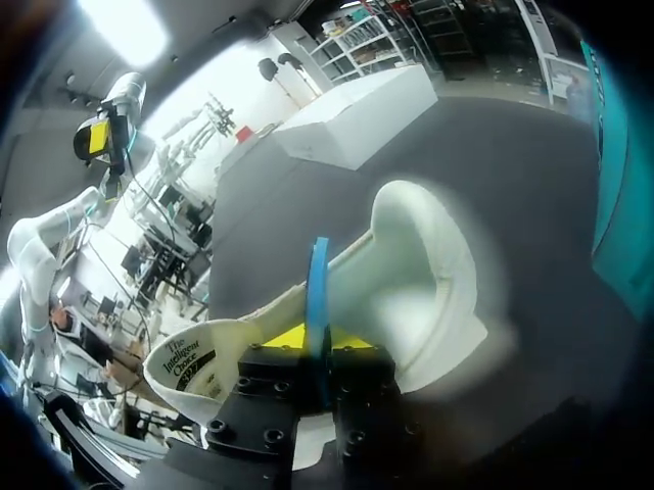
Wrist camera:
**Camera distance of the spot at pixel column 278, row 167?**
About 0.65 m from the camera.

**Camera distance of the spot at pixel column 381, row 237?**
About 0.12 m from the camera.

**Camera distance of the spot at pixel column 152, row 339?**
About 1.53 m from the camera.

**Camera distance of the spot at pixel column 170, row 290?**
About 2.26 m from the camera.

